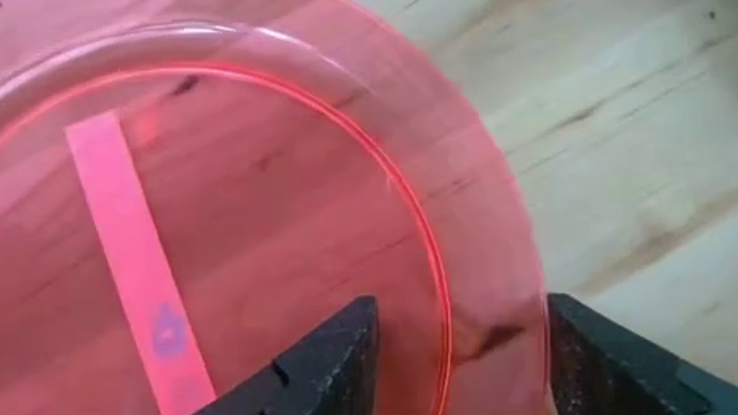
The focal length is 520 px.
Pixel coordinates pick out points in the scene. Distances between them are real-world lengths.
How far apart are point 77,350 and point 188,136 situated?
5.1cm

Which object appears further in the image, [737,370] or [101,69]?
[101,69]

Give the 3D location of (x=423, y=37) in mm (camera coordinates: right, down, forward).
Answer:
(12, -37, 116)

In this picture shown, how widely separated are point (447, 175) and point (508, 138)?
0.015 m

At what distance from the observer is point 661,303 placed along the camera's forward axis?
0.102 meters

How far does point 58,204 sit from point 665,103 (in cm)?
13.4

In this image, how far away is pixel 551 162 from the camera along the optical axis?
109mm

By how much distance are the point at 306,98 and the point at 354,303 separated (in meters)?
0.047

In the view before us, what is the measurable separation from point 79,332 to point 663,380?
0.369 ft

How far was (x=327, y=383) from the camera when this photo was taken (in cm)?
6.8

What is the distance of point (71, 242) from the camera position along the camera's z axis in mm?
117

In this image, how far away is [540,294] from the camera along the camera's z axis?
0.105 meters

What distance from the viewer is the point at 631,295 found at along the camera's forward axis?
0.338ft

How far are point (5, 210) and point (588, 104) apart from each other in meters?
0.129

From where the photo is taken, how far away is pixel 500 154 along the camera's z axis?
11.0 cm

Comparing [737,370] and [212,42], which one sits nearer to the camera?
[737,370]

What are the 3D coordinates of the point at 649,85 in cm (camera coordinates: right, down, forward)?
(6.0, -2.6, 10.8)

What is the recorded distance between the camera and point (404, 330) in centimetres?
10.8

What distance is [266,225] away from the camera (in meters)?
0.114

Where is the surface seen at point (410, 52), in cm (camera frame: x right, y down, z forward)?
(0.9, -3.4, 11.6)
